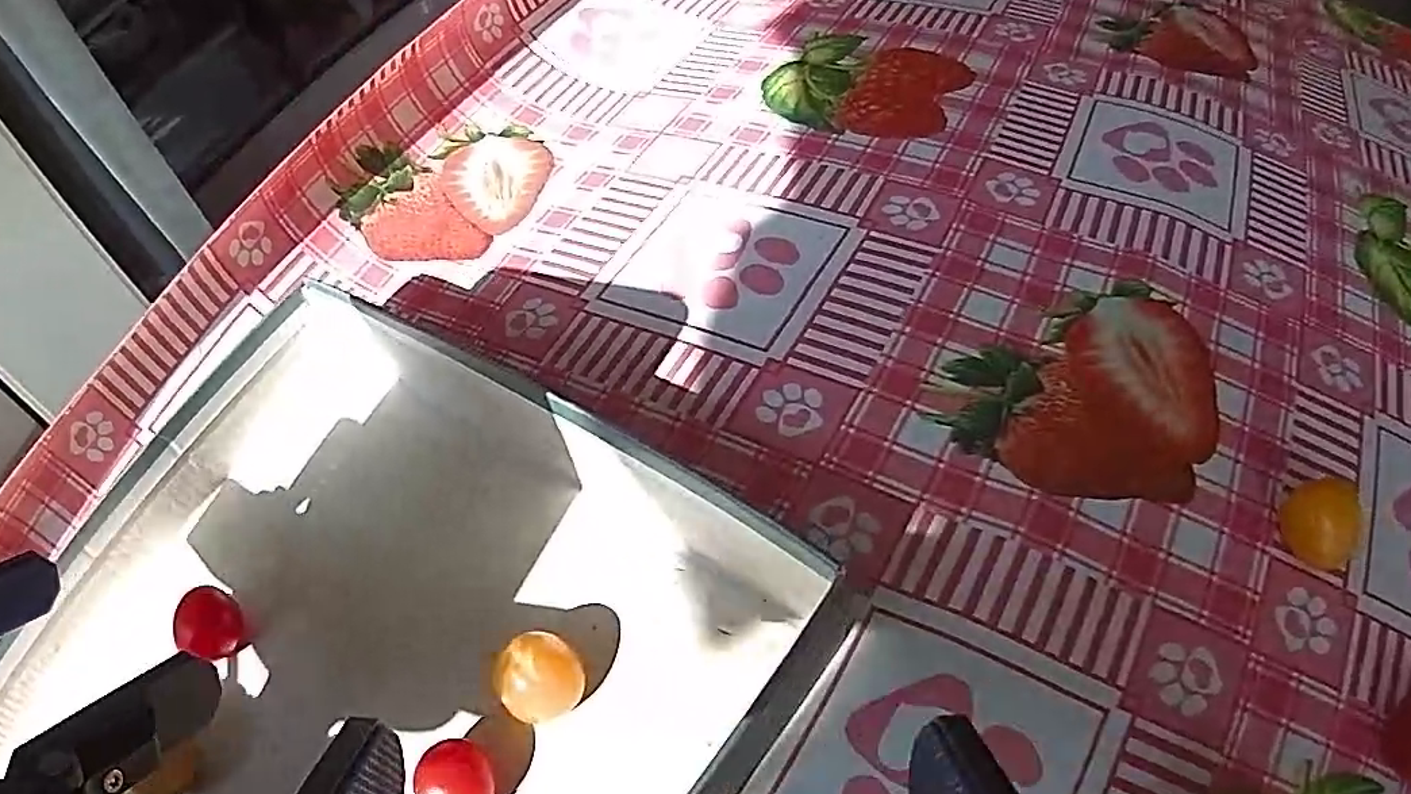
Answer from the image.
Counting items across the picture from one side, which side, right or left, should you count from for the orange-yellow tomato near (535, 668) to be counted after the yellow tomato near (1317, 522)?
Right
When a scanner sweeps this picture from top to bottom, does it reach the yellow tomato near (1317, 522) earlier than the orange-yellow tomato near (535, 668)?
Yes
To stack the orange-yellow tomato near (535, 668) on top of the yellow tomato near (1317, 522), which way across the picture must the orange-yellow tomato near (535, 668) be moved, right or left?
Right
